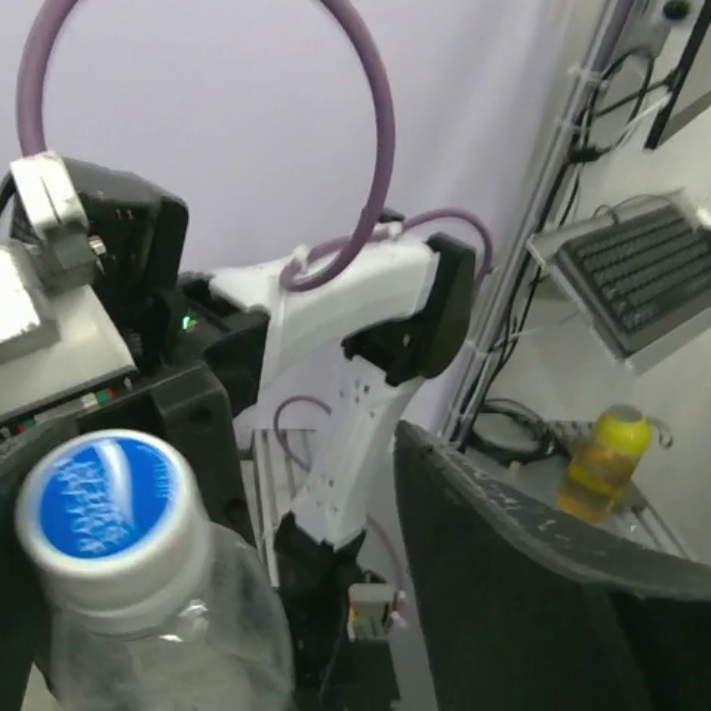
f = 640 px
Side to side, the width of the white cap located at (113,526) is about 3 centimeters.
